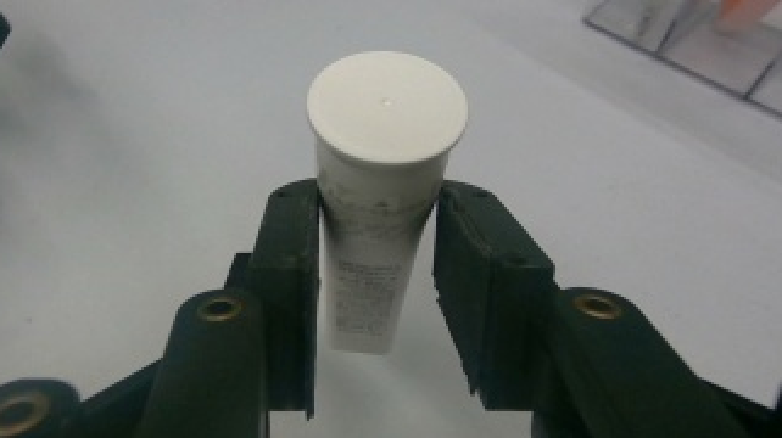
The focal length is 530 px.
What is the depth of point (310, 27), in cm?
28.6
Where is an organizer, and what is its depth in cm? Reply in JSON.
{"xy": [732, 13], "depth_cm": 22.0}
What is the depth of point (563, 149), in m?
0.226
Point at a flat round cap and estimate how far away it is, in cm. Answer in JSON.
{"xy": [386, 105], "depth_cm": 8.3}
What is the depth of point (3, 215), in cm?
22.9
